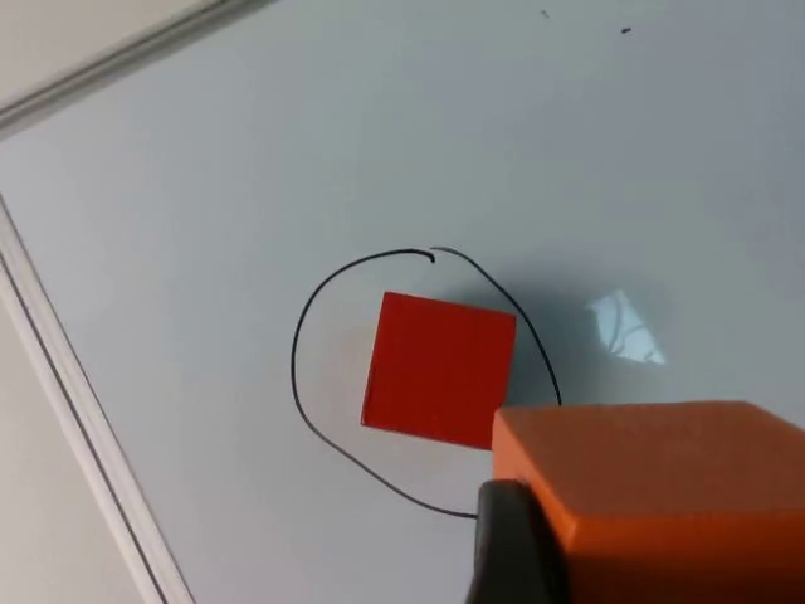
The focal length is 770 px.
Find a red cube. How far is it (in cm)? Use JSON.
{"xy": [440, 368], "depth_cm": 27.0}
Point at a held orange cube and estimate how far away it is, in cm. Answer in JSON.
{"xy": [654, 492], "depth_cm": 10.1}
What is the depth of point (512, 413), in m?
0.143
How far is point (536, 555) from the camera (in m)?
0.088
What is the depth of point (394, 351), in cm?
27.2
